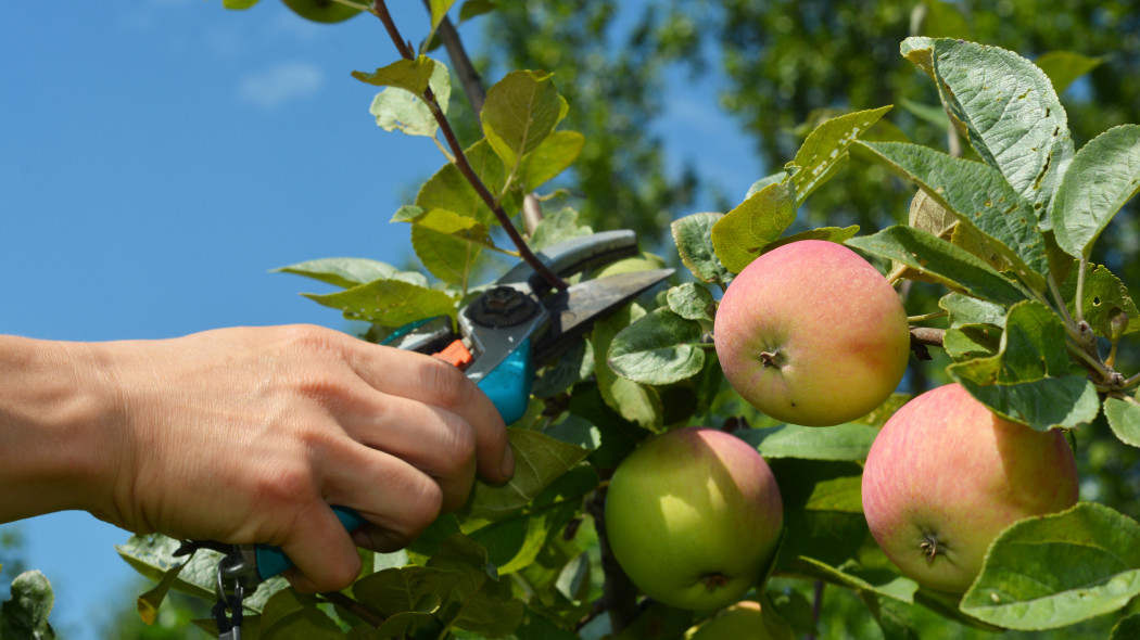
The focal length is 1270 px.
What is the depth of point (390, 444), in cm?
46.1
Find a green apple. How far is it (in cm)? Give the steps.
Position in the image: (959, 484)
Opposite edges: (868, 523), (1064, 436)
Apparent size = √((1064 - 868)² + (523 - 436)²) = 214 px
Actual size ≈ 6.4 cm
Distance = focal length × actual size / apparent size = 1270 × 6.4 / 214 = 38.0 cm
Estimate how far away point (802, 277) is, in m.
0.40
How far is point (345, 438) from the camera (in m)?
0.45
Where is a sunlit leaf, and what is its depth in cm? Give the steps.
Position in the image: (974, 202)
Opposite edges: (860, 142), (1047, 258)
Apparent size = √((1047 - 860)² + (258 - 142)²) = 220 px
Actual size ≈ 6.4 cm
Distance = focal length × actual size / apparent size = 1270 × 6.4 / 220 = 36.9 cm
